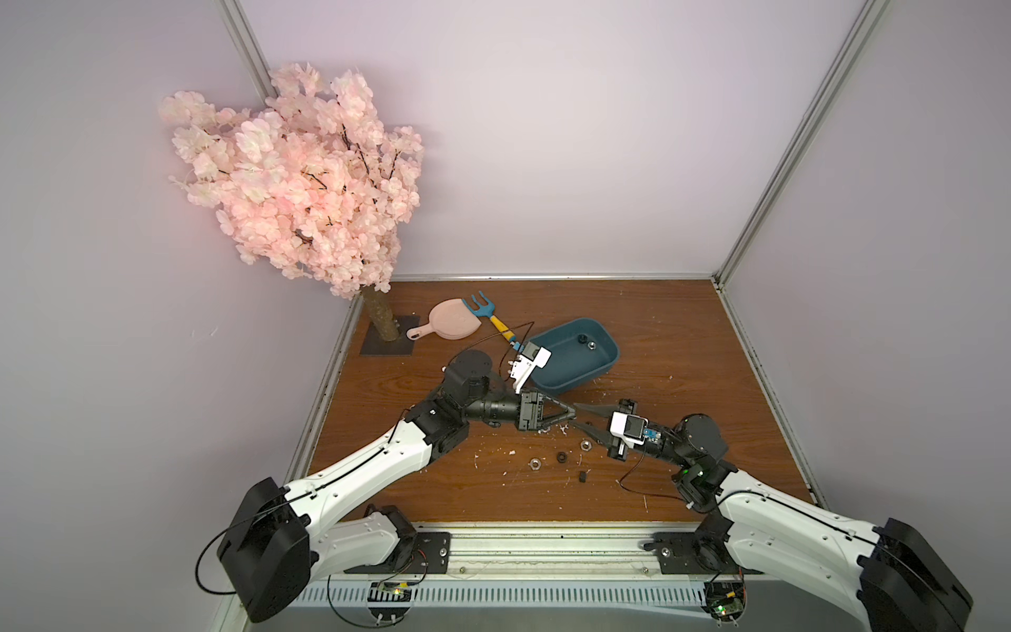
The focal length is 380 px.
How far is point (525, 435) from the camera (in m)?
0.899
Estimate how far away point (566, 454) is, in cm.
87.5
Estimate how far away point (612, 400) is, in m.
0.962
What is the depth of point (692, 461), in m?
0.594
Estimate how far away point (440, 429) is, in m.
0.567
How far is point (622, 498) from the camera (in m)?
0.817
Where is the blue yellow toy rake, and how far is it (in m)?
(483, 307), 1.148 m
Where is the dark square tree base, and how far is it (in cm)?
(403, 345), 107.3 cm
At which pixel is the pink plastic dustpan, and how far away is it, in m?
(449, 319), 1.135 m
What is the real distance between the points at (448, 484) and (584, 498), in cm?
29.8
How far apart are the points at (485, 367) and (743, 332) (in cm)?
93.2
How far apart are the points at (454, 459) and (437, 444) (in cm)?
35.1
